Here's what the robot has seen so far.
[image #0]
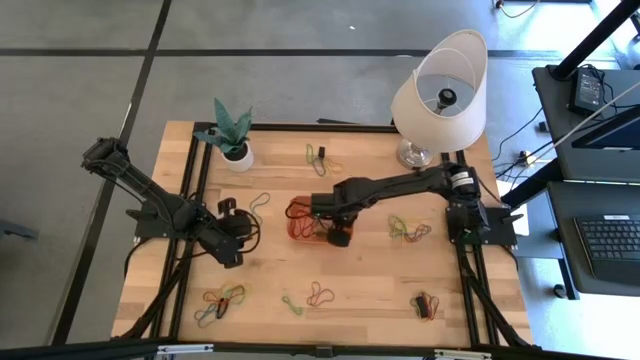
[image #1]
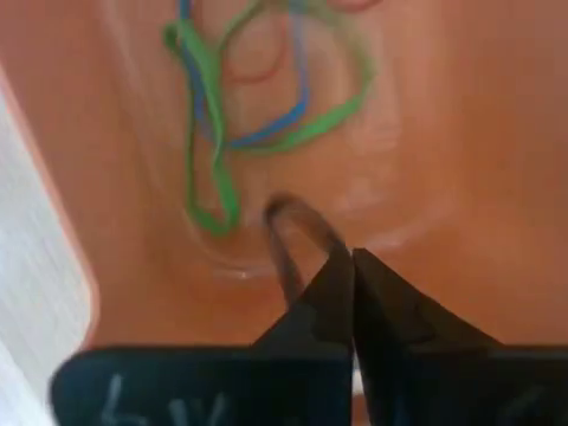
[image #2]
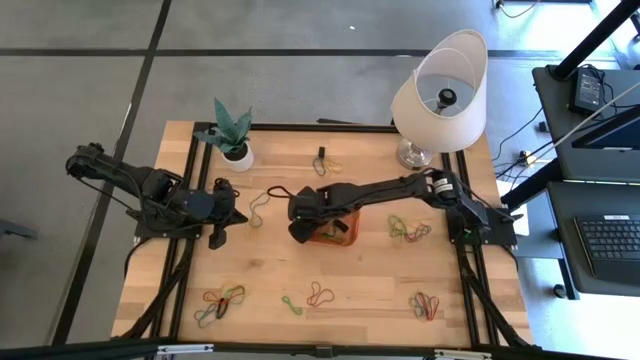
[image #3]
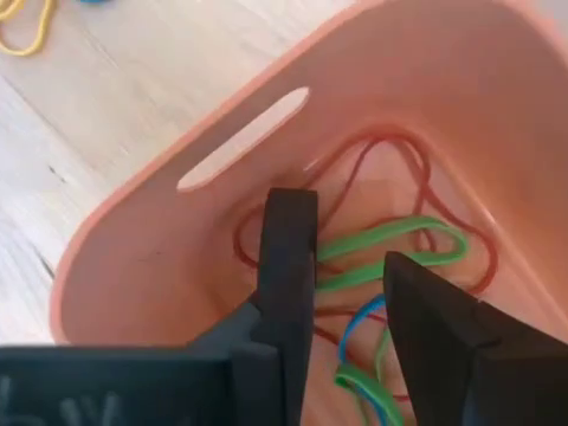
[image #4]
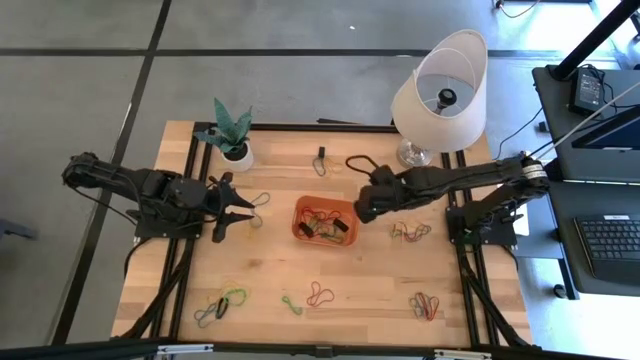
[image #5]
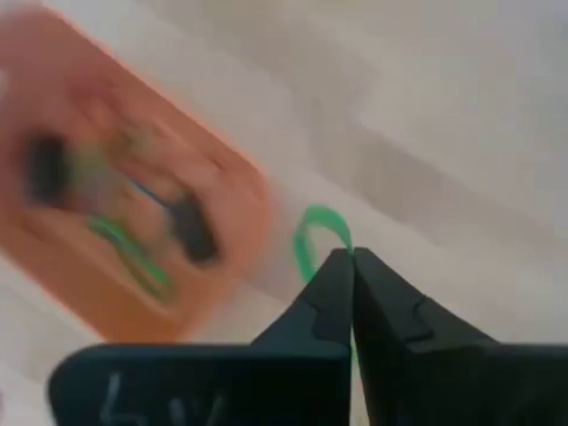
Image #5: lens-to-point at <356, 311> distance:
8.6 centimetres.
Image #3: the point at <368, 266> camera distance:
16.0 centimetres.
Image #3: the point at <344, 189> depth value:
16.3 centimetres.
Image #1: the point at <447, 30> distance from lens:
12.8 centimetres.
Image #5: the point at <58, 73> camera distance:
27.9 centimetres.
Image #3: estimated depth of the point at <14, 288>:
19.9 centimetres.
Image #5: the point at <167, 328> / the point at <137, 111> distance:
15.7 centimetres.
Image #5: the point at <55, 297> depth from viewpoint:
23.9 centimetres.
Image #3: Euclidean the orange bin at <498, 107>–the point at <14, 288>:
22.7 centimetres.
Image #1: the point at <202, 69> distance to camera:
13.6 centimetres.
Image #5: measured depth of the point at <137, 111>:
28.8 centimetres.
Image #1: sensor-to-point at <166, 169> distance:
14.9 centimetres.
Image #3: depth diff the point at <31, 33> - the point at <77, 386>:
15.5 centimetres.
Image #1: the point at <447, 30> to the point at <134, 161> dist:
12.0 centimetres.
